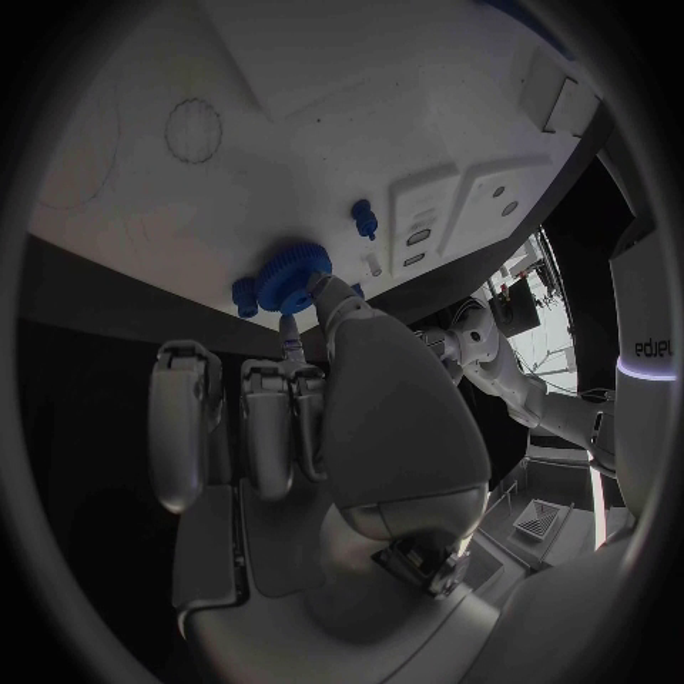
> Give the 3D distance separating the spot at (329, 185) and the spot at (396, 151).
The distance is about 4.1 cm.
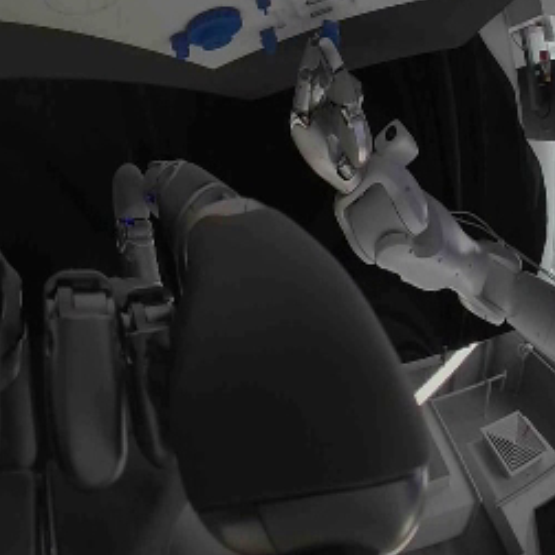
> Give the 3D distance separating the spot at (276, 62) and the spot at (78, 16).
The distance is about 40.6 cm.
